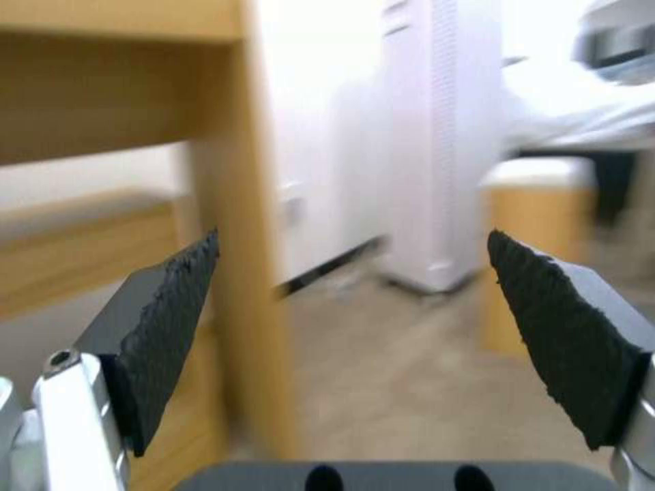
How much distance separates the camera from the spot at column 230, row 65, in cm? 59.2cm
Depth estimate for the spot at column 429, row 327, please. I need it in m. 1.229m
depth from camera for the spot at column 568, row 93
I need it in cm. 182.1cm
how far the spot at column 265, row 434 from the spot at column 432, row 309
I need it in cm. 80.9cm
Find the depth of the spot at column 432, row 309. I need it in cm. 133.3cm
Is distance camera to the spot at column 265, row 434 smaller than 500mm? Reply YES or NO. NO
